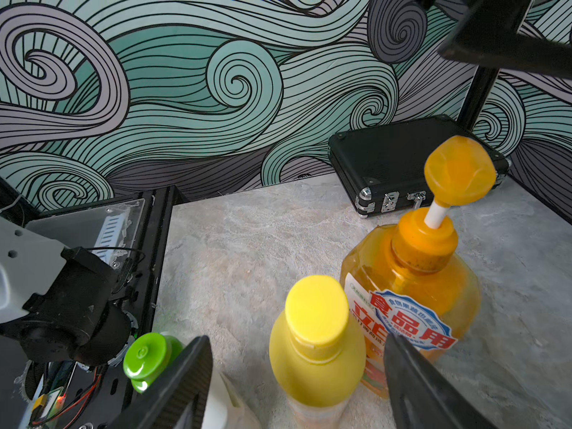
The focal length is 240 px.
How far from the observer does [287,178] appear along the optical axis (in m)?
0.600

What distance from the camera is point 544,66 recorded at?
0.100 meters

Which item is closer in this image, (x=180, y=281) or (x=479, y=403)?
(x=479, y=403)

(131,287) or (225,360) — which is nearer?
(225,360)

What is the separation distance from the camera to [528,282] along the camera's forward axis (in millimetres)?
345

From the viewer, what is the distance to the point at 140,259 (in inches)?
16.66

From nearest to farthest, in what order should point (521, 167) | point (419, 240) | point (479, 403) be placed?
point (419, 240)
point (479, 403)
point (521, 167)

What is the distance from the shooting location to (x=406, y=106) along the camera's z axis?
0.538 m

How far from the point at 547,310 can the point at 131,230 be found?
2.224ft

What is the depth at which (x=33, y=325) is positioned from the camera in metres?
0.228

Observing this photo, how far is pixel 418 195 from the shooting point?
1.394ft

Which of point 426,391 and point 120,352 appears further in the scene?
point 120,352

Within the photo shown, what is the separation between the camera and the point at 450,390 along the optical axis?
0.196 feet

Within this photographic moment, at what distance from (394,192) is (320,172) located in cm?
22.6

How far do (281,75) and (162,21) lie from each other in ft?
0.659

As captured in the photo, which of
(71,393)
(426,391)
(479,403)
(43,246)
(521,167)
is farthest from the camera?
(521,167)

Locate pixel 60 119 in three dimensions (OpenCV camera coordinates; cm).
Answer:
(-39.5, -15.6, 43.4)

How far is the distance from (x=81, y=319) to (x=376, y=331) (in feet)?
0.916

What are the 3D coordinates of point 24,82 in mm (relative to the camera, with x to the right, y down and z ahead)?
(-415, -195, 393)

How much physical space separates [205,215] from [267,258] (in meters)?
0.168

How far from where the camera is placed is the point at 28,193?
0.508 meters

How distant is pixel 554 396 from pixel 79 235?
74.5 cm

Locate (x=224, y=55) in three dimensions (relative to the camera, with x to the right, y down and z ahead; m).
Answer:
(-0.105, -0.256, 0.416)
